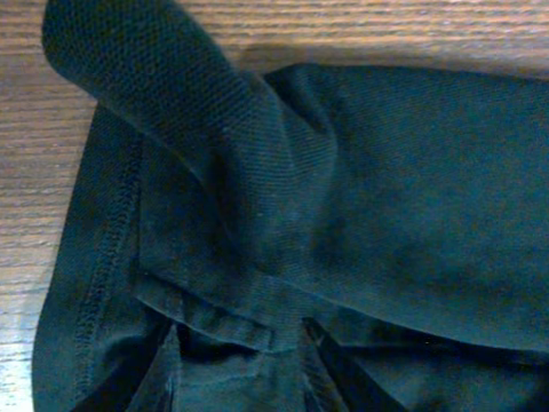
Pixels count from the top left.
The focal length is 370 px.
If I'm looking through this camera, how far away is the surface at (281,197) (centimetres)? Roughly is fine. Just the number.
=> 11
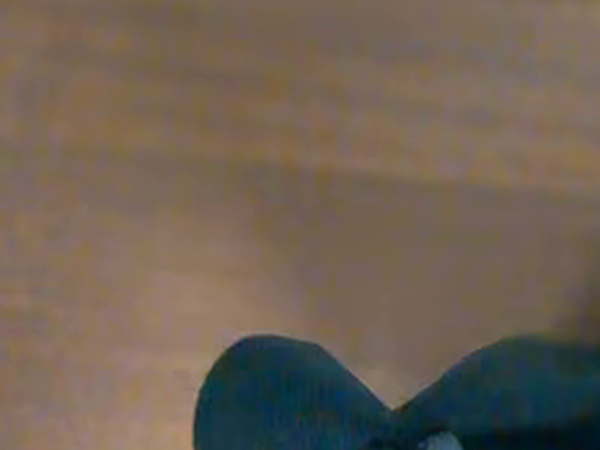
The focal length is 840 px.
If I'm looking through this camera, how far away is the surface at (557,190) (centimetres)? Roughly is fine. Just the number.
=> 49
